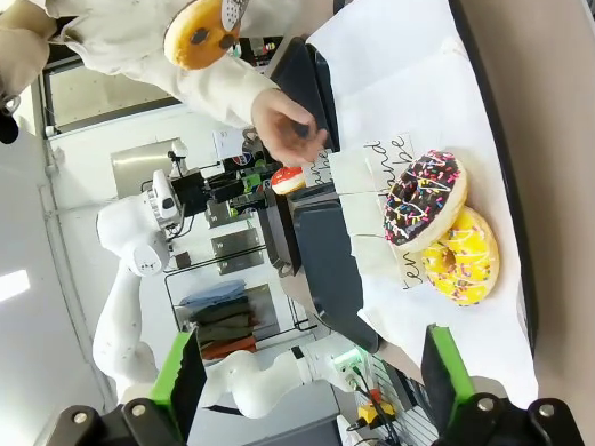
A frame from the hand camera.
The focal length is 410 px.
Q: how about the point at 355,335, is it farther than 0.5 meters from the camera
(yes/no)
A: yes
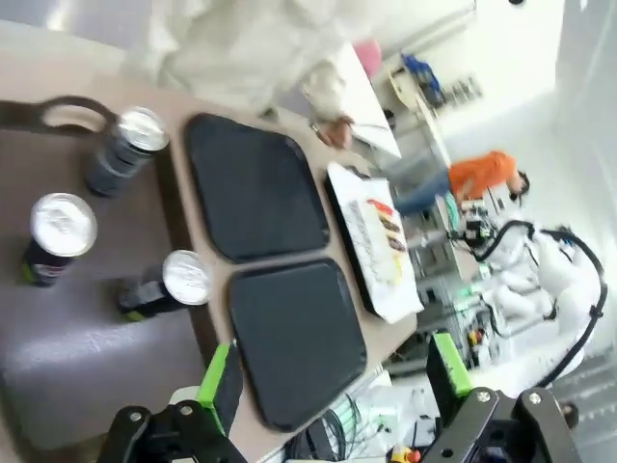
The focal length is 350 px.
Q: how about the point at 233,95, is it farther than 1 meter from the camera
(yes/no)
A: no
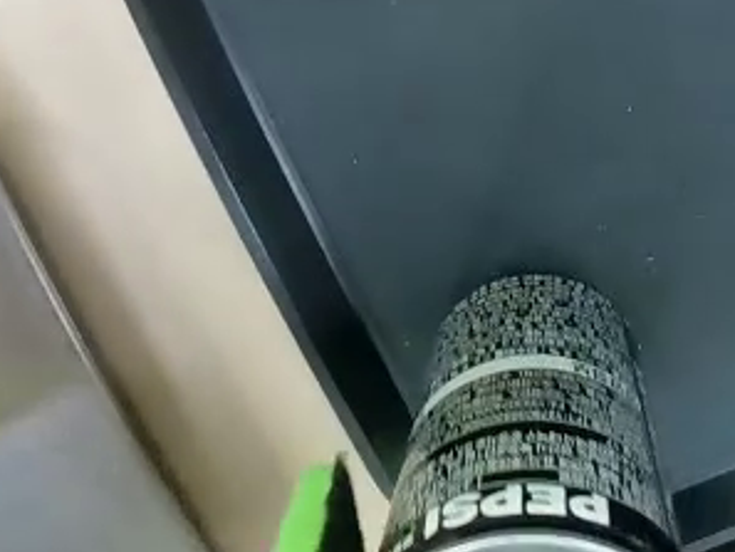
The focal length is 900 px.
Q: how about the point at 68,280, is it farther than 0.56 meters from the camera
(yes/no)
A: no
